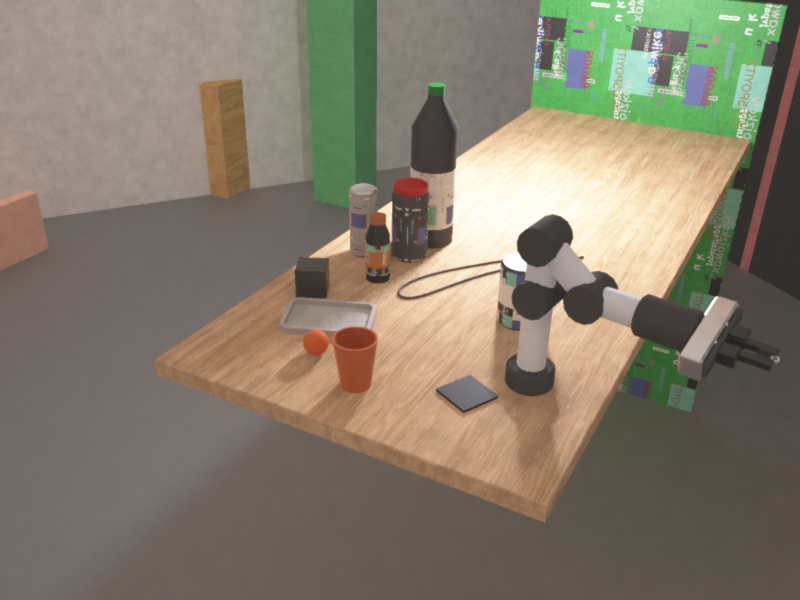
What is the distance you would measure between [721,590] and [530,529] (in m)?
0.494

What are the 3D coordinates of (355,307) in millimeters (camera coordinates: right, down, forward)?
(-76, 13, 1382)

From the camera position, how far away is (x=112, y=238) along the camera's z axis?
3774 mm

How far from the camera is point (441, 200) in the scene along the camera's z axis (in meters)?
1.552

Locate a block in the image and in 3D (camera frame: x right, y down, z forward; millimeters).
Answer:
(312, 277), at (-151, -39, 1397)

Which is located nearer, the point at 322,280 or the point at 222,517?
the point at 322,280

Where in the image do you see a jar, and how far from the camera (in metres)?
(410,220), 1.495 metres

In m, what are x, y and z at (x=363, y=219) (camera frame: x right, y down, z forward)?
(-0.068, -0.150, 1.516)

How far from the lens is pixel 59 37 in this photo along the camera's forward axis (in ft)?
11.919

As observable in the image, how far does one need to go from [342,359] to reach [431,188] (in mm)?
513

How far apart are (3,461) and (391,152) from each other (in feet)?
9.166

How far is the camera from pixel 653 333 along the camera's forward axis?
40.29 inches

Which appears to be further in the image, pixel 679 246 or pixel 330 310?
pixel 679 246

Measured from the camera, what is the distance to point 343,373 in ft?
3.801

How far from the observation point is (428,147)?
1.500 meters

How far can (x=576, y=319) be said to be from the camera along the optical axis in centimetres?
108.8

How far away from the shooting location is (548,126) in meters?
2.314

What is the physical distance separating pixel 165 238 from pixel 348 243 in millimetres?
2392

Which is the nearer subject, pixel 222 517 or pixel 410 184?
pixel 410 184
